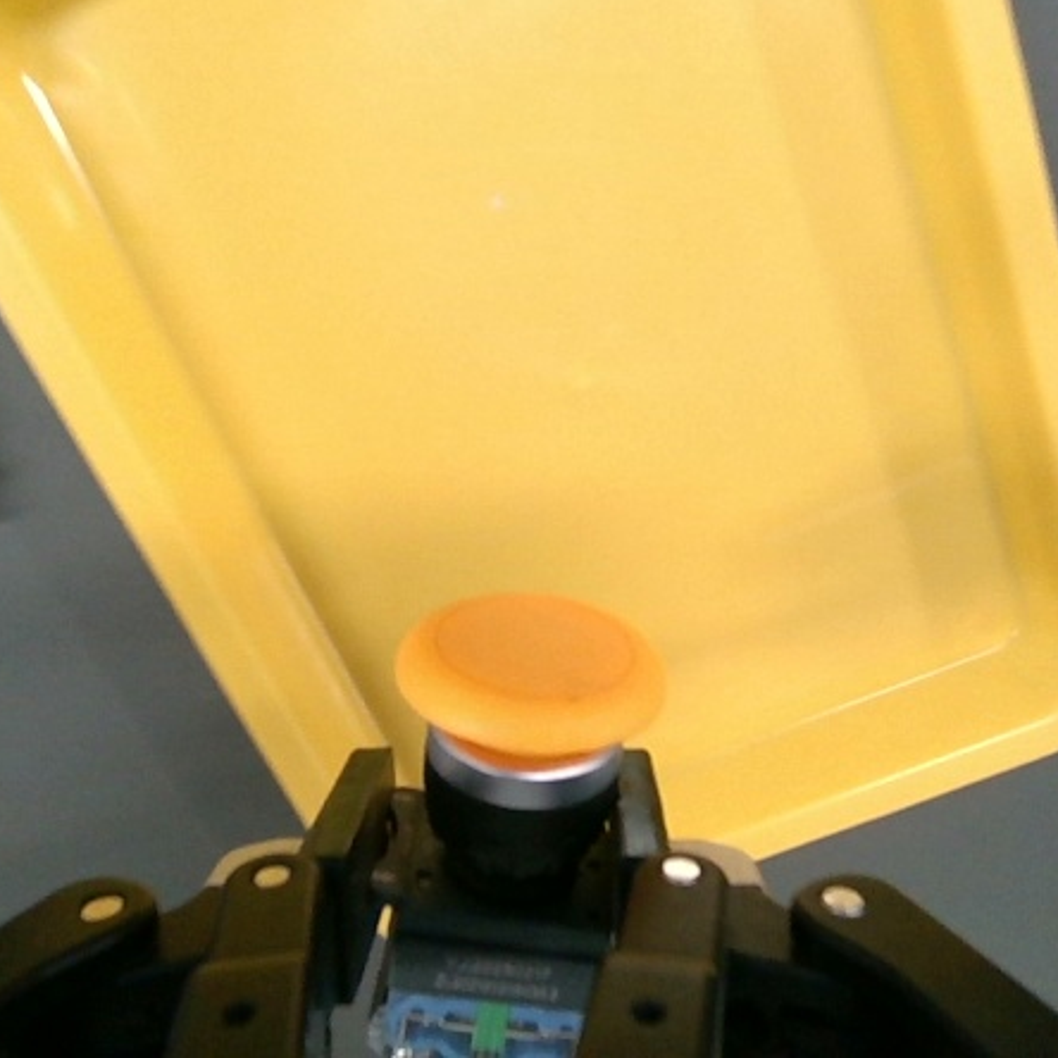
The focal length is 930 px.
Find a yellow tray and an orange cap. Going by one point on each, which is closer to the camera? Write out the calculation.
Yellow tray: pixel (434, 258), depth ≈ 26.5 cm
Orange cap: pixel (520, 675), depth ≈ 13.4 cm
Comparison: 13.4 < 26.5
Answer: orange cap
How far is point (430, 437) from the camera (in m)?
0.282
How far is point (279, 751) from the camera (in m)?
0.282
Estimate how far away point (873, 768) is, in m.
0.299
